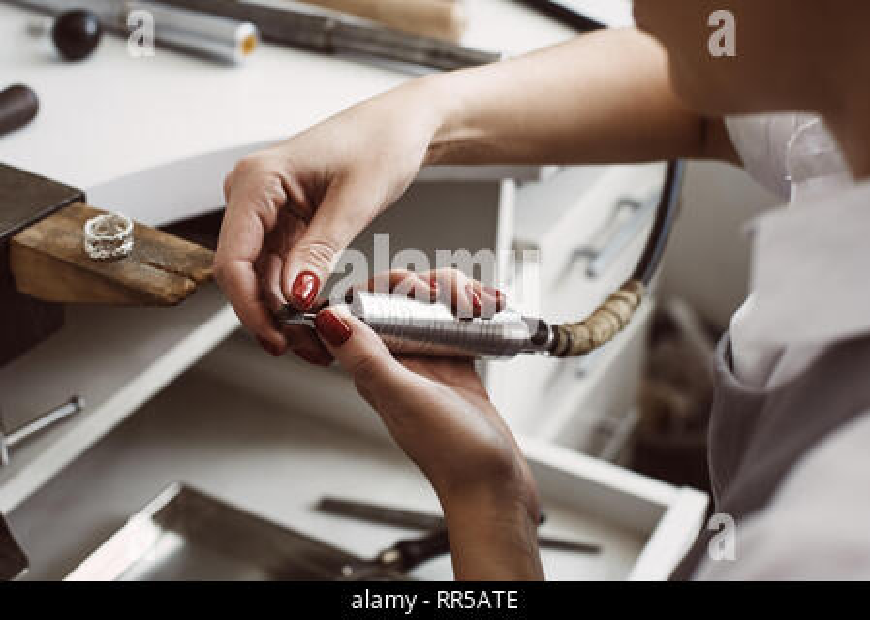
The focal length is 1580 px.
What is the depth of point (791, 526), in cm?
59.9
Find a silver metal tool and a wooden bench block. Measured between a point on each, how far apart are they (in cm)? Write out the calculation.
Silver metal tool: at (438, 328), depth: about 83.8 cm
Wooden bench block: at (107, 279), depth: about 82.1 cm
Gap across the image: about 17.3 cm
Depth gap = 83.8 - 82.1 = 1.7 cm
Distance = sqrt(gap across the image^2 + depth gap^2) = sqrt(17.3^2 + 1.7^2) = 17.4 cm
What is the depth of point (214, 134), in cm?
96.8
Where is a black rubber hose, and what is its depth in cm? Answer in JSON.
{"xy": [661, 223], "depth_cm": 103.1}
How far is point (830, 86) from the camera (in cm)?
64.0
